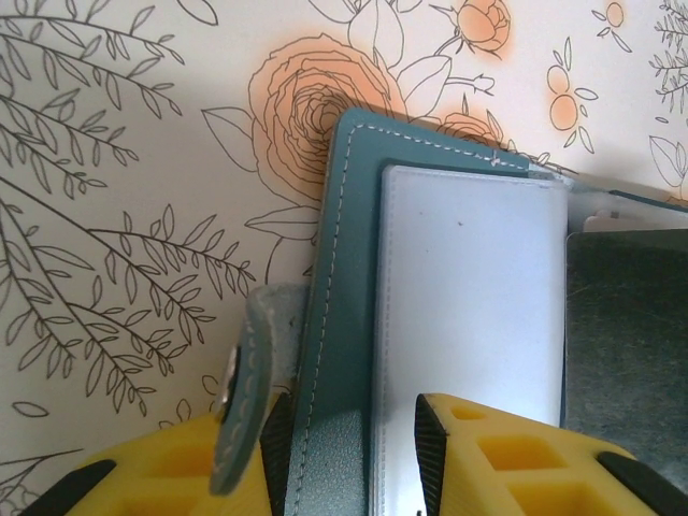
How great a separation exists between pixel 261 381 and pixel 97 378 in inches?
1.24

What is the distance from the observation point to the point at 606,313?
0.12 metres

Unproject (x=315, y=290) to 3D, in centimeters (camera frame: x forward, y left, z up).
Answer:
(9.1, 0.7, -0.7)

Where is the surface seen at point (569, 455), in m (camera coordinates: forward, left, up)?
(0.063, -0.034, -0.030)

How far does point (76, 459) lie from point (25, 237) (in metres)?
0.04

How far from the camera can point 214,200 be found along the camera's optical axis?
8.9cm

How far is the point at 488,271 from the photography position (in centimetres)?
10.5

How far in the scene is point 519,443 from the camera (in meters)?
0.07

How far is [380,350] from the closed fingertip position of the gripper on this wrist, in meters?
0.01

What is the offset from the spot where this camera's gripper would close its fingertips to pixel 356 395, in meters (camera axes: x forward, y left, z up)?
(0.001, 0.000, 0.003)

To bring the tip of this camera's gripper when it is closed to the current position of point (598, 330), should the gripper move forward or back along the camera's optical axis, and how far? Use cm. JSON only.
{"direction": "forward", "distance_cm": 2.2}

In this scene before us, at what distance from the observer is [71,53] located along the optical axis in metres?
0.08

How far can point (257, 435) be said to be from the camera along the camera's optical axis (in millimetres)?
70

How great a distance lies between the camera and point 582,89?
13.4cm

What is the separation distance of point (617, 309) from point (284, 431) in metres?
0.09

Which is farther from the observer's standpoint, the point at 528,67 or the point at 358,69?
the point at 528,67

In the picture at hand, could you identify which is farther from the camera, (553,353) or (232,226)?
(553,353)

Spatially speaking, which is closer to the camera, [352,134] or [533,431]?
[533,431]

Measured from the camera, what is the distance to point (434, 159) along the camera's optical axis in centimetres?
10.1

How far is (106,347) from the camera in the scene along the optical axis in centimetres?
8.1

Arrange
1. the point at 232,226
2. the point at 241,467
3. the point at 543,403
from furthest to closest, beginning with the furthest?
the point at 543,403 → the point at 232,226 → the point at 241,467

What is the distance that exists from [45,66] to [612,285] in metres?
0.14

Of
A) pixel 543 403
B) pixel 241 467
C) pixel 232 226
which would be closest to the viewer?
pixel 241 467

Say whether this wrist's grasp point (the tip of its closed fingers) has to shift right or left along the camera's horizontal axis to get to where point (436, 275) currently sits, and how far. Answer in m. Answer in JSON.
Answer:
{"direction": "right", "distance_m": 0.019}

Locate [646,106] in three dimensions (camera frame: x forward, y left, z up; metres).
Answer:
(0.149, -0.107, 0.054)

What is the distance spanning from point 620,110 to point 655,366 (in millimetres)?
87

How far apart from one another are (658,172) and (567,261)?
0.07 m
